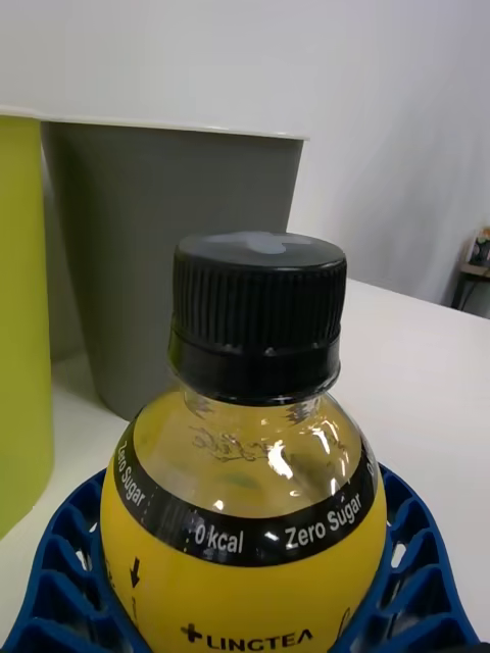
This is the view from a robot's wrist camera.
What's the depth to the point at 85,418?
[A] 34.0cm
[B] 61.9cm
[A]
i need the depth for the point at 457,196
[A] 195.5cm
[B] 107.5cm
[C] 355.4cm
[B]
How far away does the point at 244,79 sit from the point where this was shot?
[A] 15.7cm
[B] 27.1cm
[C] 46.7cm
[C]
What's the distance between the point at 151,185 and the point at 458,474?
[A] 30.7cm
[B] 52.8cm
[A]
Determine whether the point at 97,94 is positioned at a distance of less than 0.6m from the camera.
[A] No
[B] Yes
[B]
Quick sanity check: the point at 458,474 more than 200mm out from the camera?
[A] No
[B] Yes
[B]
